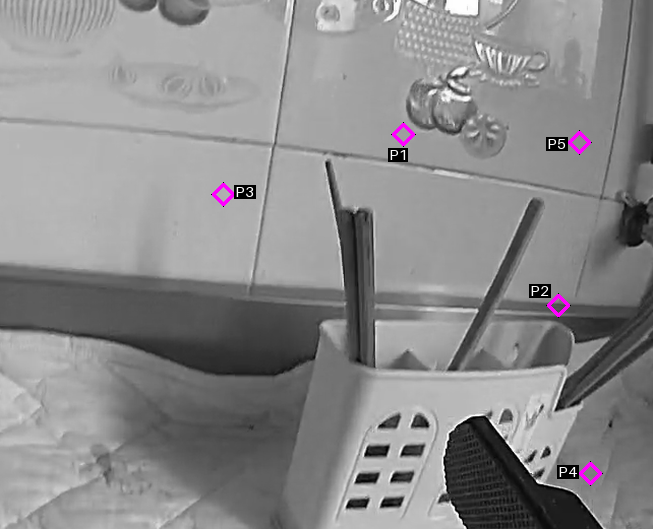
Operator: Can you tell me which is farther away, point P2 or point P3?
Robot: point P2
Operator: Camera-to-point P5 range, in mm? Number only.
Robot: 540
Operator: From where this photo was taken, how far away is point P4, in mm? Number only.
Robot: 511
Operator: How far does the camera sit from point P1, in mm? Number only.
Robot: 480
